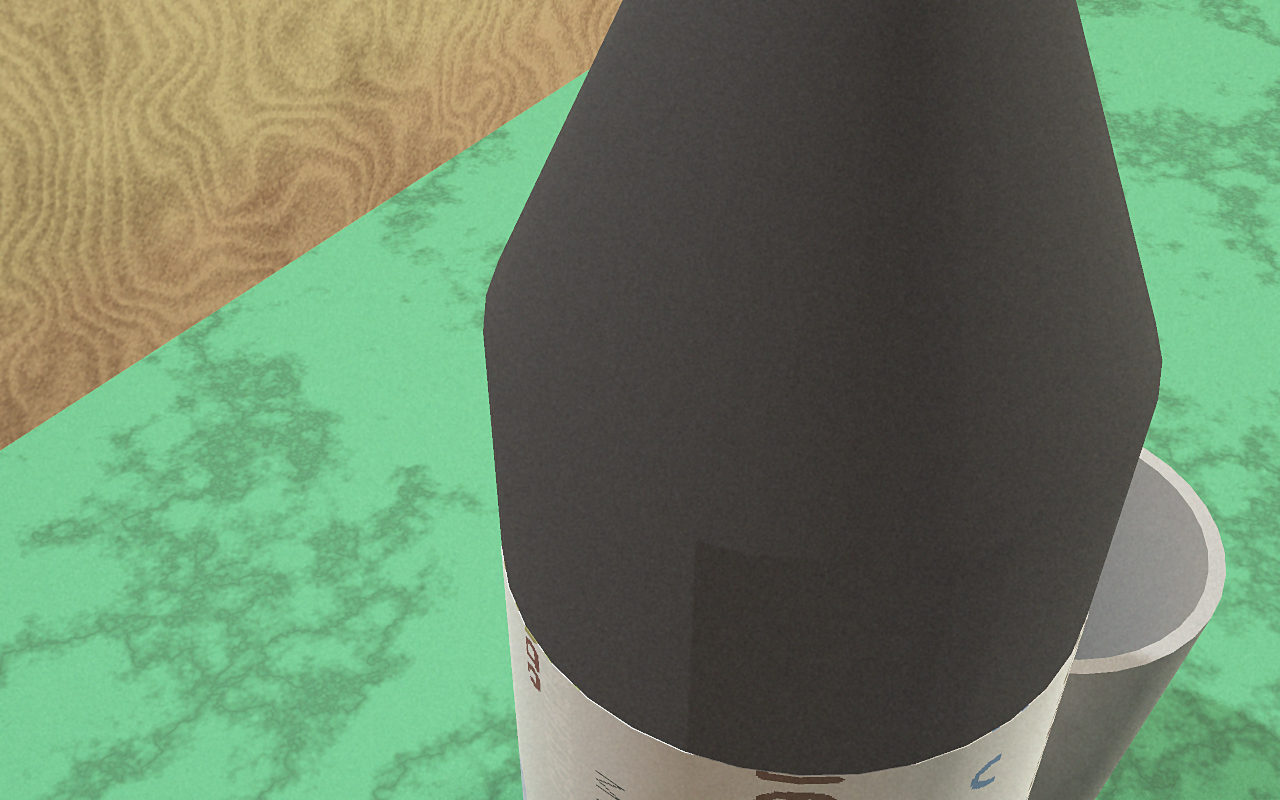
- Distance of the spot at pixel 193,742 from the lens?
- 34.4 cm
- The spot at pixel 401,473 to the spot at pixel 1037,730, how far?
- 25.6 cm
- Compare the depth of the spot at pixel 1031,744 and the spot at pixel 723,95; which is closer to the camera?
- the spot at pixel 723,95
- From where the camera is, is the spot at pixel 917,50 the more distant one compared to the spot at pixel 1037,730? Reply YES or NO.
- NO
